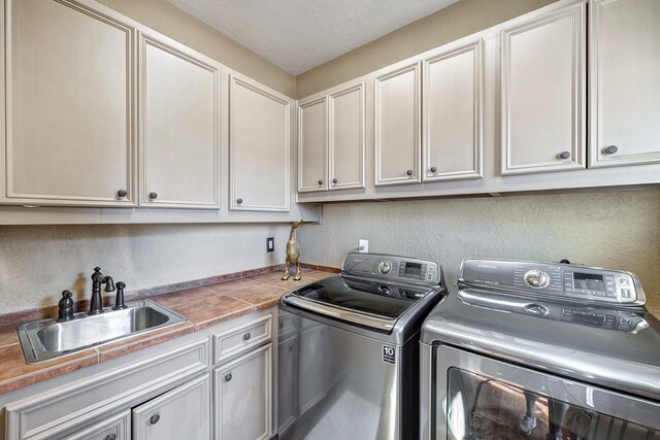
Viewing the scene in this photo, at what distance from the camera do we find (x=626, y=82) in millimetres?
1050

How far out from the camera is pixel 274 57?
7.13 feet

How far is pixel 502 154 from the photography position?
1281mm

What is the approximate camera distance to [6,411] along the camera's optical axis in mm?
778

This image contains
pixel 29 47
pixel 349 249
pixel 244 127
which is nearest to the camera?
pixel 29 47

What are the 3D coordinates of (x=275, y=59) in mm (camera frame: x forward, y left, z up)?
(2201, 445, 1321)

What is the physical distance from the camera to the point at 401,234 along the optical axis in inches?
75.9

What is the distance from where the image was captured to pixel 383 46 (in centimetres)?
198

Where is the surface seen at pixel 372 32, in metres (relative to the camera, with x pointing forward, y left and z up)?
(1.90, -0.30, 1.33)

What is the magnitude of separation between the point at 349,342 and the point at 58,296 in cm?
142

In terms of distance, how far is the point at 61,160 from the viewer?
1.08m

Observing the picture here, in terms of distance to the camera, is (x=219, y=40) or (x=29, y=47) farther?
(x=219, y=40)

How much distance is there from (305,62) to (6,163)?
6.43 ft

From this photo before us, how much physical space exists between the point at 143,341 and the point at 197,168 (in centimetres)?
90

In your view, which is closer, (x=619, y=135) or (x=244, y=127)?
(x=619, y=135)

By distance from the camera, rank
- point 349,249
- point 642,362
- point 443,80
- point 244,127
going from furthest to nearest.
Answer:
point 349,249
point 244,127
point 443,80
point 642,362

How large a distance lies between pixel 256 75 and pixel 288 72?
386 mm

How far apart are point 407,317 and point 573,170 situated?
3.10 feet

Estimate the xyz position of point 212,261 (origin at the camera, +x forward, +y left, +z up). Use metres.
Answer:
(1.92, 0.84, -0.30)

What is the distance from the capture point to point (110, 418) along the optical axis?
0.97m

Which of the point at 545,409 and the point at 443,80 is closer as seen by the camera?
the point at 545,409

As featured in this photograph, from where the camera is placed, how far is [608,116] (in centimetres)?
107

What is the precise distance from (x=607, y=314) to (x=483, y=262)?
0.47m
